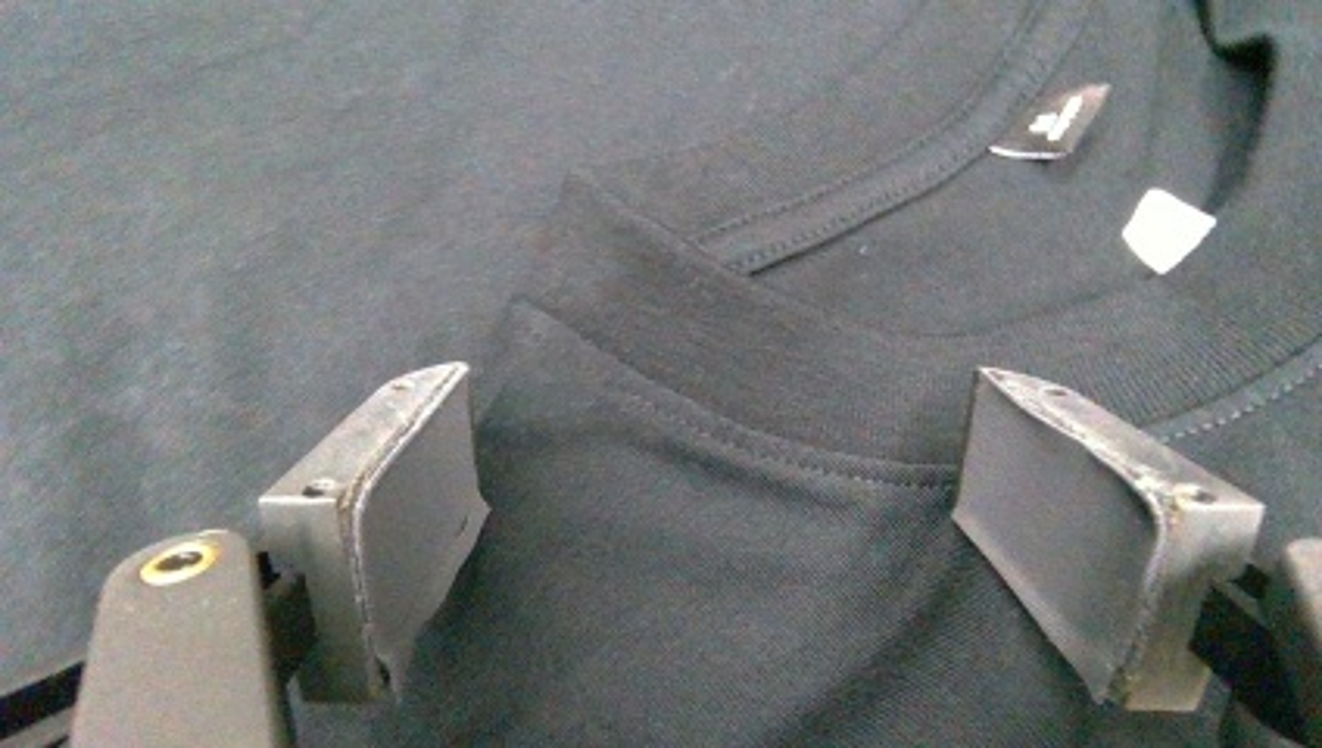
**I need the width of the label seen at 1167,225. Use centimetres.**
Approximately 1.2 cm

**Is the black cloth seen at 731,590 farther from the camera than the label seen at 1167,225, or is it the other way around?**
The label

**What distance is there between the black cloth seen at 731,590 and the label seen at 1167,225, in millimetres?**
Approximately 108 mm

